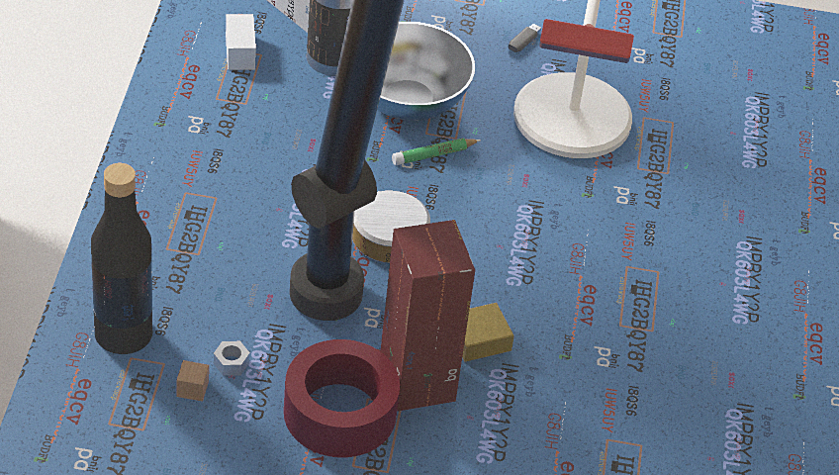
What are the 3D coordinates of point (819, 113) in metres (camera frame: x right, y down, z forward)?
(0.480, -0.149, 2.519)

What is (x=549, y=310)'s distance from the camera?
2.259m

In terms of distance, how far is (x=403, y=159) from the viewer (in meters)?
2.388

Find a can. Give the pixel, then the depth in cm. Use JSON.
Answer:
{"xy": [383, 222], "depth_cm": 228.1}

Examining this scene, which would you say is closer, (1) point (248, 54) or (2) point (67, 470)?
(2) point (67, 470)

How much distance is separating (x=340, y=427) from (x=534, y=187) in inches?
18.00

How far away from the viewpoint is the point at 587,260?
2315 mm

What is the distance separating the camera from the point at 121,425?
6.897 ft

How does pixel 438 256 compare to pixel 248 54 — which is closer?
pixel 438 256

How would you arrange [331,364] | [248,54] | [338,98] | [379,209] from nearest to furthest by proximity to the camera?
[338,98], [331,364], [379,209], [248,54]

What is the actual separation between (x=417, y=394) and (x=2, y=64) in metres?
1.499

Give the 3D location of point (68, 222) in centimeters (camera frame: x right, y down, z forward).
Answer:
(-52.9, -2.3, 316.7)

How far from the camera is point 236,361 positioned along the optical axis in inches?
84.65

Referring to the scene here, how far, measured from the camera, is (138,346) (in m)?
2.166

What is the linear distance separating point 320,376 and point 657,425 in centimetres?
35.0

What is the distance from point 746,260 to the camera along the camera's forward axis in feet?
7.664

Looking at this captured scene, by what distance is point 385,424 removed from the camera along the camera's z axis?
2.092 meters

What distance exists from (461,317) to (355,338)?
0.601 feet
